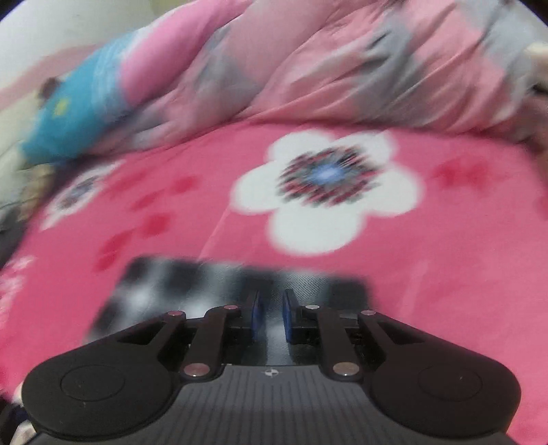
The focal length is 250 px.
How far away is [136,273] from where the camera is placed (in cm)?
21.6

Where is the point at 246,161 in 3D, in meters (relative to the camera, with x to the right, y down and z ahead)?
(-0.039, -0.113, 0.388)

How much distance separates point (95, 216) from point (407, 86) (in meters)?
0.568

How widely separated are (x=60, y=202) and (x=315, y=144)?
63.6 cm

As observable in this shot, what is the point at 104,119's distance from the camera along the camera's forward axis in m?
0.480

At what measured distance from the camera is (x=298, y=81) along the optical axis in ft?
1.271

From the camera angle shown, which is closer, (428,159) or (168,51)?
(428,159)

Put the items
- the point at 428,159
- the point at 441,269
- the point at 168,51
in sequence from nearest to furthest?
the point at 441,269 → the point at 428,159 → the point at 168,51

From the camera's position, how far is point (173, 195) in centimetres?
36.5

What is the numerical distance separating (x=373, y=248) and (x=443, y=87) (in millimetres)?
307

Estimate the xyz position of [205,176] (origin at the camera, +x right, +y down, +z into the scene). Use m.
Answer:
(-0.104, -0.090, 0.385)

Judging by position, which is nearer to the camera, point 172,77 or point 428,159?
point 428,159

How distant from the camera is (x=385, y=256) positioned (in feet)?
0.687

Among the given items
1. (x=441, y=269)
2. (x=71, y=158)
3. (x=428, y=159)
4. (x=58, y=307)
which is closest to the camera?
(x=441, y=269)

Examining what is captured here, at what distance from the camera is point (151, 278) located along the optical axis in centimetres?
20.5

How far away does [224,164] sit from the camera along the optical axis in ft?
1.301

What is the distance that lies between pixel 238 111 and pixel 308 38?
21.6 centimetres

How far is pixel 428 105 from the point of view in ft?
1.028

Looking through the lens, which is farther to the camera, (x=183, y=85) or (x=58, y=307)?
(x=183, y=85)

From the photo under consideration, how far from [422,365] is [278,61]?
52.2 centimetres

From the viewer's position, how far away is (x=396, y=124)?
362 mm

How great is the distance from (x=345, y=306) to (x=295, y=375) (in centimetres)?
9.5

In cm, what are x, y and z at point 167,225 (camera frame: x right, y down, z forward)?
(-13.5, -1.0, 31.5)
